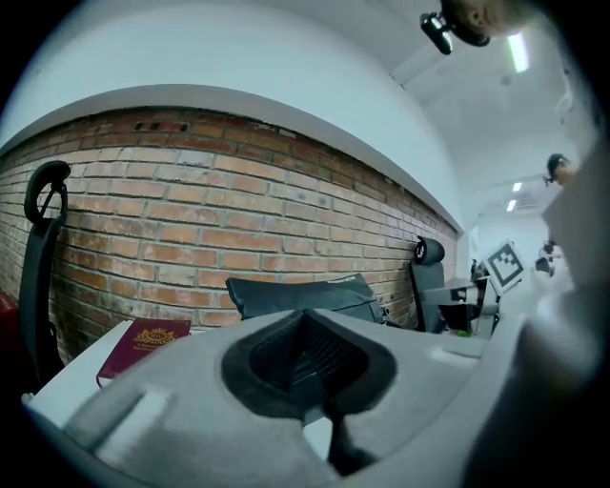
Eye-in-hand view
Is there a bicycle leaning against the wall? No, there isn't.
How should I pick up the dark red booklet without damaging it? Grip it gently by its edges, keeping it closed so the cover and pages don't bend.
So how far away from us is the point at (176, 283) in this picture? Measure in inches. around 12.4 in
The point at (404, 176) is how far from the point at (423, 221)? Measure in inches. around 21.4 in
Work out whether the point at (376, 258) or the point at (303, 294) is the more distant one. the point at (376, 258)
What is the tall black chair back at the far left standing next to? The brick wall
